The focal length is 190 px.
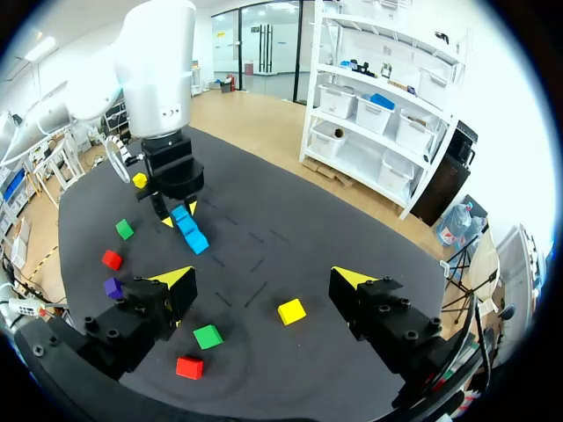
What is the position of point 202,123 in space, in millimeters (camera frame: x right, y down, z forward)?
(-984, -1201, 2435)

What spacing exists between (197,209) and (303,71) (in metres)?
3.36

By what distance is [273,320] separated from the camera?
0.823ft

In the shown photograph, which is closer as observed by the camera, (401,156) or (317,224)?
(317,224)

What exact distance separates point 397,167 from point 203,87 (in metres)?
4.59

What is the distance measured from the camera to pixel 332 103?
48.38 inches

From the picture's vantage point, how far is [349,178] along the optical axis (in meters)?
1.57

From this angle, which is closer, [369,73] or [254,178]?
[254,178]

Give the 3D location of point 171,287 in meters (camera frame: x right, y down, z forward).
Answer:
(-0.046, 0.039, 0.074)

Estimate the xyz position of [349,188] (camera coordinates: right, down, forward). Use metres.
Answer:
(0.718, -0.146, 1.561)

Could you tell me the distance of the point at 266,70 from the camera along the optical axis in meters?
2.99

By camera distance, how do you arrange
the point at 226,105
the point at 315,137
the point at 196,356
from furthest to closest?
the point at 226,105
the point at 315,137
the point at 196,356

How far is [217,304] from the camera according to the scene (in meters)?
0.26

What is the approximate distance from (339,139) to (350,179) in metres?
0.40

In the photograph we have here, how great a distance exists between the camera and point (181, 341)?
0.21 metres

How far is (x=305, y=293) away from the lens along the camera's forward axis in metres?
0.28

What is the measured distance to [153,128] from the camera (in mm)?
180

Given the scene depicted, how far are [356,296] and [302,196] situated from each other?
374 millimetres

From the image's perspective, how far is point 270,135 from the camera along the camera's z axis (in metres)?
2.16

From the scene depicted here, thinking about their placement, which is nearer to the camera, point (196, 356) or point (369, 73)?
point (196, 356)

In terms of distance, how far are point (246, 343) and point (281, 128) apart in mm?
2420

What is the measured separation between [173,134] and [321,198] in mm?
347

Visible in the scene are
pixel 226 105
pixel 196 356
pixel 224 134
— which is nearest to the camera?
pixel 196 356
